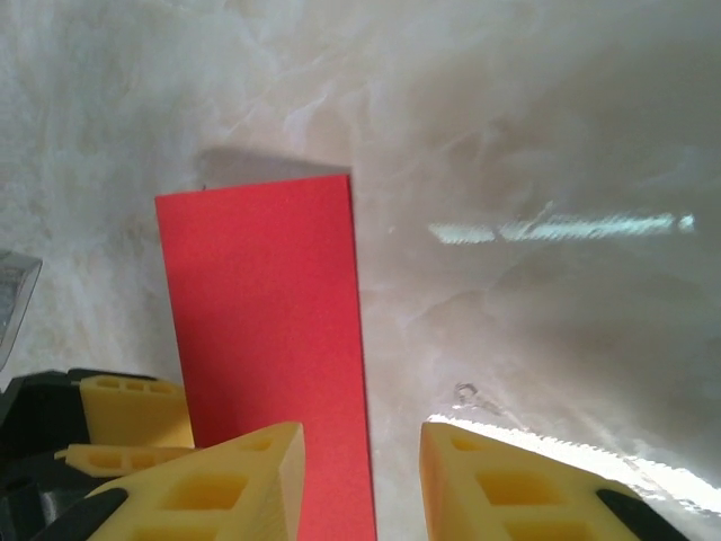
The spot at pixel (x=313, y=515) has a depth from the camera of 167 mm.
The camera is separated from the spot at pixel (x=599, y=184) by 97 mm.
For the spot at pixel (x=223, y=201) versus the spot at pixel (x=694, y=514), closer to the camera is the spot at pixel (x=694, y=514).
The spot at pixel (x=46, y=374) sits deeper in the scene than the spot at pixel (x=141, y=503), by 128 mm.
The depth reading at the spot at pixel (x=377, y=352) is 144 mm.
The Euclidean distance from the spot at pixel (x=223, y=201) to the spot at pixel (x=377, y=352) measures 74 mm.
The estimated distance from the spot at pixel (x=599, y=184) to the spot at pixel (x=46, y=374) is 218 mm.
